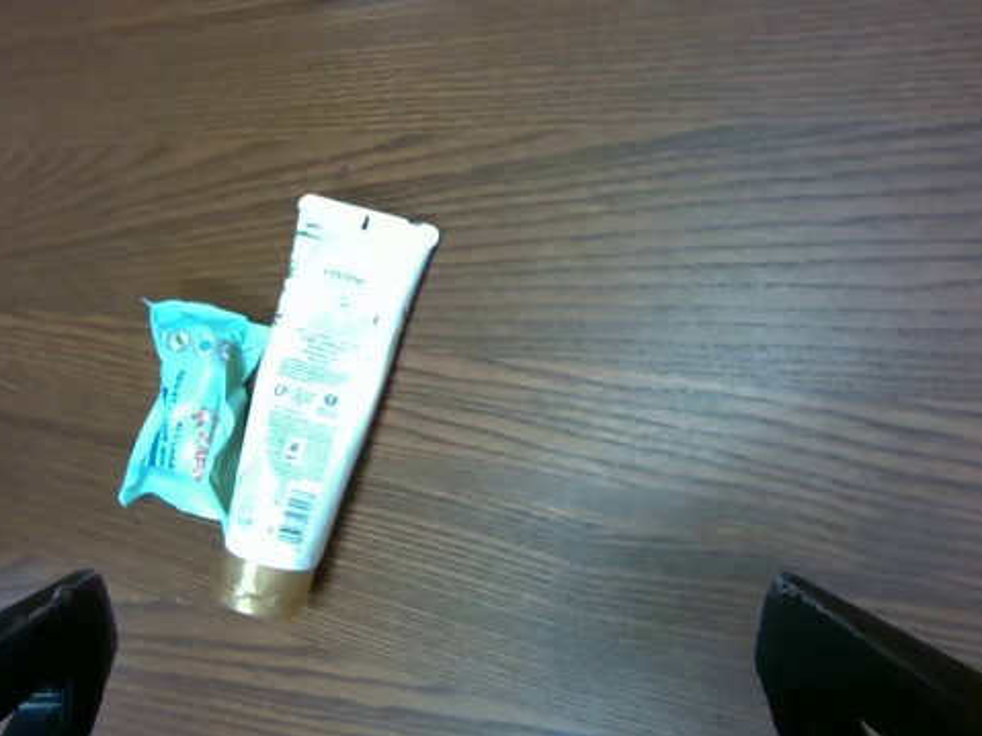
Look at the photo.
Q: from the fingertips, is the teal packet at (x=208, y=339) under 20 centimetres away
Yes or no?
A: No.
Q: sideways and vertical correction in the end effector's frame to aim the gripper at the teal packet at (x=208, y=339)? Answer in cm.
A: 12.7 centimetres left, 6.9 centimetres down.
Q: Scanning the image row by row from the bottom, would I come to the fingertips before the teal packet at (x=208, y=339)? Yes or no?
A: Yes.
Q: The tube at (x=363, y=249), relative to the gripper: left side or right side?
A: Left.
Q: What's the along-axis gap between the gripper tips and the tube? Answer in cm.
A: About 27.0 centimetres.
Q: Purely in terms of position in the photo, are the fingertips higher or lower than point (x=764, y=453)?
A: Lower.
